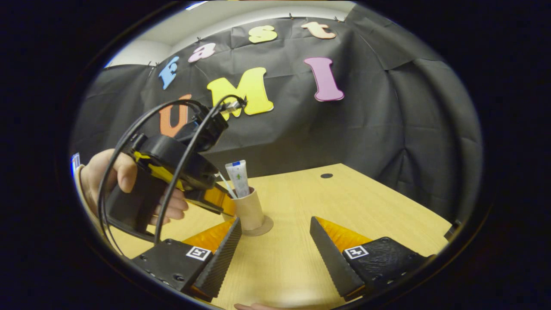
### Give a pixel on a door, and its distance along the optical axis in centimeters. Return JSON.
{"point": null, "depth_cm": null}

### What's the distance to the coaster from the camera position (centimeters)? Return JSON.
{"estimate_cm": 27.6}

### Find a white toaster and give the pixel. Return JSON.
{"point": null}

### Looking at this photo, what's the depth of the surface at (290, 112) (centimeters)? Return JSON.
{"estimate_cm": 59.8}

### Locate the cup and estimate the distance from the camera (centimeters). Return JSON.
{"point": [249, 211], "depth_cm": 25.7}

